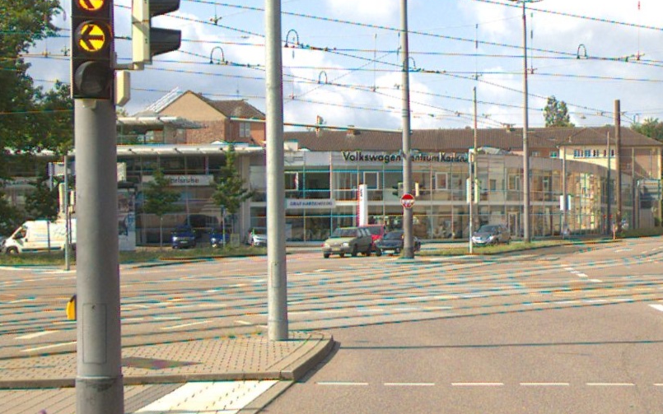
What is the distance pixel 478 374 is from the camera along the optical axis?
14.2 metres

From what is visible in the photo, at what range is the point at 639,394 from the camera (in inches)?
496

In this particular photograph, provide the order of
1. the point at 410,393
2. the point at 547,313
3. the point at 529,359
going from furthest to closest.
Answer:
the point at 547,313, the point at 529,359, the point at 410,393

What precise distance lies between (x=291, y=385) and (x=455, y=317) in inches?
373

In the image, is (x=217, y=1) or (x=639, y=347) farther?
(x=217, y=1)

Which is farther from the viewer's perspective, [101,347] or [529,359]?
[101,347]

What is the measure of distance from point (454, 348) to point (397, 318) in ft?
15.7

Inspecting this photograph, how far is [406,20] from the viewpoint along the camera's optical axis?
58.3 meters

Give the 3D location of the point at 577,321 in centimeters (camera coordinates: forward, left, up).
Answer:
(2135, -400, -178)

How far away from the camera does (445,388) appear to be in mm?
12978

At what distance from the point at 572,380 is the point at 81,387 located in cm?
498

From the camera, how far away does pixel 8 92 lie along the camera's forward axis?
252 ft

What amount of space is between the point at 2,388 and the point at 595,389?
19.0 ft

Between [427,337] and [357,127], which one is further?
[357,127]

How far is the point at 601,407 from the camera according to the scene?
1158cm

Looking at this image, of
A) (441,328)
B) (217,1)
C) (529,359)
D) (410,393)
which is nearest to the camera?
(410,393)

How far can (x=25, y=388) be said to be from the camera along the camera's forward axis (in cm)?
1330

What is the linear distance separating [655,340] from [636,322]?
2.71 m

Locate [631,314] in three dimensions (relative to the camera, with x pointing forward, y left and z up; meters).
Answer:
(22.78, -5.20, -1.79)

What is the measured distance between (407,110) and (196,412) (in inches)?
1873

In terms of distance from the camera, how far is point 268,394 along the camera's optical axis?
12234 mm

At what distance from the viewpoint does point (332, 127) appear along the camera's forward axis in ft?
194

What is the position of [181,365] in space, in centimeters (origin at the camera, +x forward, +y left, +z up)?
(1415, 157, -159)
